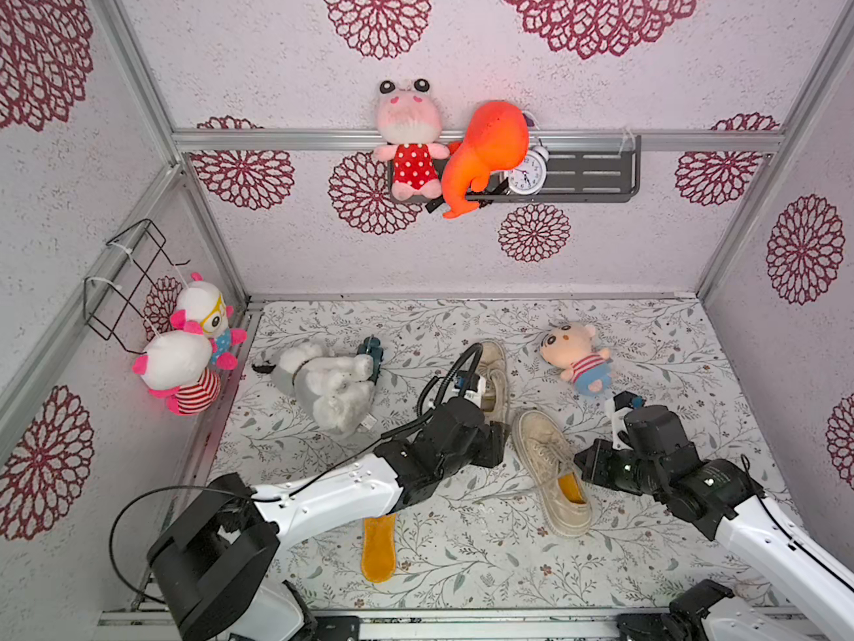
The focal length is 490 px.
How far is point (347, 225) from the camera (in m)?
1.124
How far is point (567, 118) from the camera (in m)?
0.932
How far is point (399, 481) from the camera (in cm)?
58.8
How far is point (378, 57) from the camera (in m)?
0.847
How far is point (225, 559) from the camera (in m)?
0.430
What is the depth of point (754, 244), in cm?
108.5
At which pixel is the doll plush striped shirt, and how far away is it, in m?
(569, 347), 1.048 m
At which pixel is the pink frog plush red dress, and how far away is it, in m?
(410, 117), 0.835 m
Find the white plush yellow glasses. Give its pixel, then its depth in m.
(201, 309), 0.951 m
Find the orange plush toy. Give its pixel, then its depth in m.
(495, 140), 0.843 m
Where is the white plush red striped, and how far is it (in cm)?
(173, 367), 86.7 cm
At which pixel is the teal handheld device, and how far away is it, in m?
(371, 345), 1.021 m
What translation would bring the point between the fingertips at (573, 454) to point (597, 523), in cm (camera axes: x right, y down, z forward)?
6.2, 14.0, 6.9
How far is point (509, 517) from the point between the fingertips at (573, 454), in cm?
17.9
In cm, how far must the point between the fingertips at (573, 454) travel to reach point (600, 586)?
22.5
